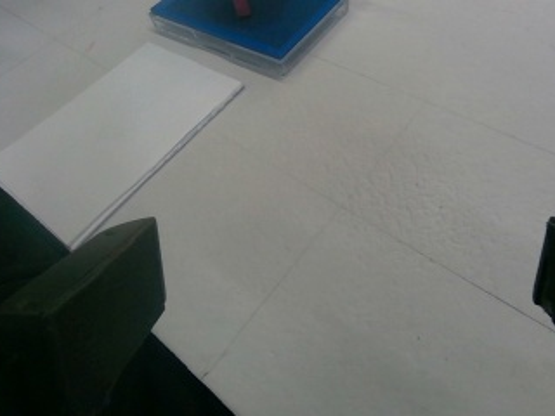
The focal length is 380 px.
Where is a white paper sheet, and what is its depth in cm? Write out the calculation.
Pixel: (82, 160)
Endpoints: (28, 209), (184, 59)
Size in pixels = sqrt((184 - 28)**2 + (209 - 59)**2) = 216 px
Actual size ~ 14.8 cm
Distance = focal length * actual size / size in pixels = 380 * 14.8 / 216 = 26.0 cm
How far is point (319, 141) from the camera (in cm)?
23.1
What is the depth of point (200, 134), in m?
0.243
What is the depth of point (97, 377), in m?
0.065
